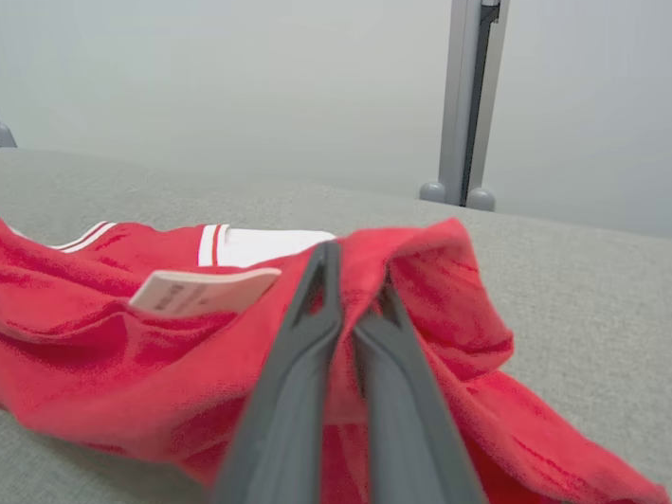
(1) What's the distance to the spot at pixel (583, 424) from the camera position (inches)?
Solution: 8.1 in
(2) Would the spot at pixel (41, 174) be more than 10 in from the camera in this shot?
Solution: Yes
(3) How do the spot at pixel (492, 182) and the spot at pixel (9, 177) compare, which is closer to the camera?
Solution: The spot at pixel (9, 177)
